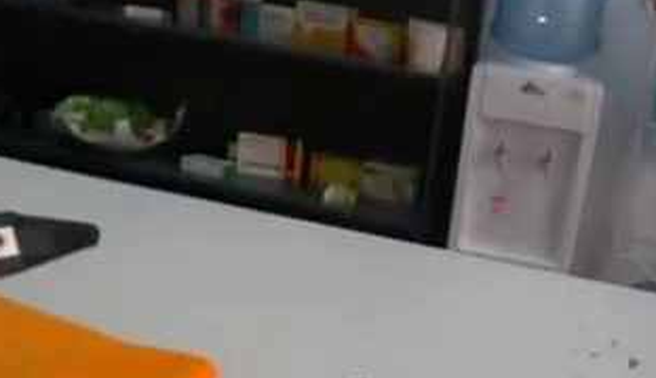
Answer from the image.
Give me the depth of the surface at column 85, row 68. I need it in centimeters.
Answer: 229.8 cm.
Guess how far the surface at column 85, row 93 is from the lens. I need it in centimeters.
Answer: 231.9 cm.
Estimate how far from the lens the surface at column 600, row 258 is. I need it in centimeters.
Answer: 187.6 cm.
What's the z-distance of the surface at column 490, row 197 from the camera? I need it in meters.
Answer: 1.601 m.
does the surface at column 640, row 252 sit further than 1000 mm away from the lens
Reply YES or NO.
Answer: YES.
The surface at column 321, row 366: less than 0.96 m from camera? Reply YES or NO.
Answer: YES.
